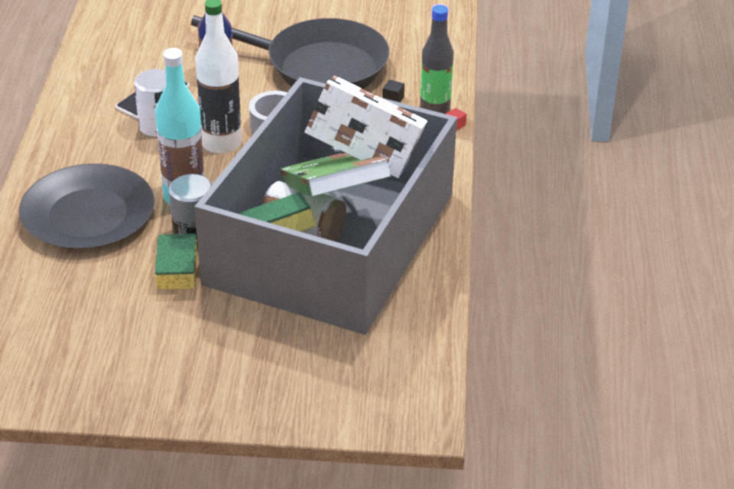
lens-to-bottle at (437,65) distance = 2.83 metres.
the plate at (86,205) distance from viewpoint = 2.70 metres.
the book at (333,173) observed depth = 2.48 metres.
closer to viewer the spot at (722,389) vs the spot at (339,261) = The spot at (339,261).
